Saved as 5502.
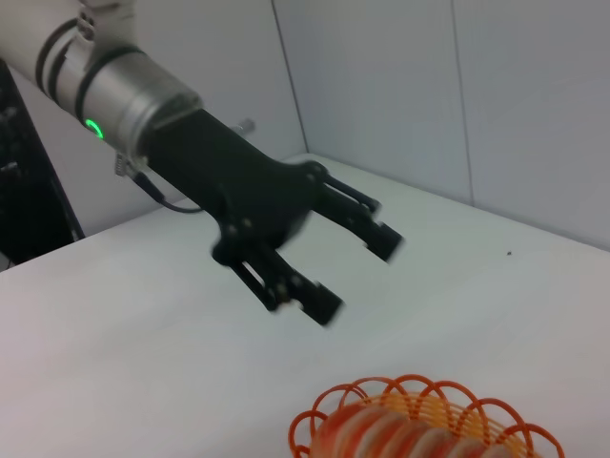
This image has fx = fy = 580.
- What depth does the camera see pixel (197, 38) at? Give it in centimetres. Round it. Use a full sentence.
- The z-distance from the camera to pixel (197, 38) is 93 centimeters.
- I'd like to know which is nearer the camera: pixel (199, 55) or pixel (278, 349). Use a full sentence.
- In the depth comparison of pixel (199, 55) and pixel (278, 349), the closer one is pixel (278, 349).
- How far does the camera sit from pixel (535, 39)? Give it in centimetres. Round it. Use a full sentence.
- In this image, the depth of pixel (535, 39) is roughly 53 centimeters.
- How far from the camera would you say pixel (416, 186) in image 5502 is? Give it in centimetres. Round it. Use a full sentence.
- From the look of it, pixel (416, 186) in image 5502 is 78 centimeters from the camera.
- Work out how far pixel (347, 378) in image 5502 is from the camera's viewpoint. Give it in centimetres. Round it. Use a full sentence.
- The camera depth at pixel (347, 378) in image 5502 is 47 centimeters.
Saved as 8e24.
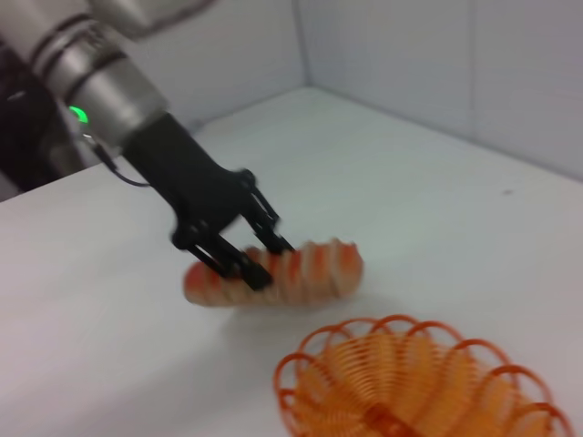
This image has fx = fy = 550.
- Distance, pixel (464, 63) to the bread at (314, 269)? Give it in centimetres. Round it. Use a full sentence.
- The bread at (314, 269) lies at a distance from pixel (464, 63) of about 34 centimeters.
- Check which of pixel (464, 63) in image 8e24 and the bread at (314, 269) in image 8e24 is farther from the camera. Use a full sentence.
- Ranking pixel (464, 63) in image 8e24 and the bread at (314, 269) in image 8e24 by depth, the farther comes out as pixel (464, 63) in image 8e24.
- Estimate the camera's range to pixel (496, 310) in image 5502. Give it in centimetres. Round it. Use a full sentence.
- The camera sees pixel (496, 310) in image 5502 at a depth of 50 centimeters.
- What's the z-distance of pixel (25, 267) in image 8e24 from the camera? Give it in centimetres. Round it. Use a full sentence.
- Pixel (25, 267) in image 8e24 appears at a camera distance of 65 centimeters.
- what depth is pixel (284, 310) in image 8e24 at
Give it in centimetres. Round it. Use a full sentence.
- Seen from the camera, pixel (284, 310) in image 8e24 lies at a depth of 47 centimeters.
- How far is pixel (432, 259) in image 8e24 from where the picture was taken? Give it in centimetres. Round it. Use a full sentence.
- From where the picture was taken, pixel (432, 259) in image 8e24 is about 48 centimeters away.
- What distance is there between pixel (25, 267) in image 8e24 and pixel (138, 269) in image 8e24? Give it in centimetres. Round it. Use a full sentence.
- The distance from pixel (25, 267) in image 8e24 to pixel (138, 269) in image 8e24 is 16 centimeters.
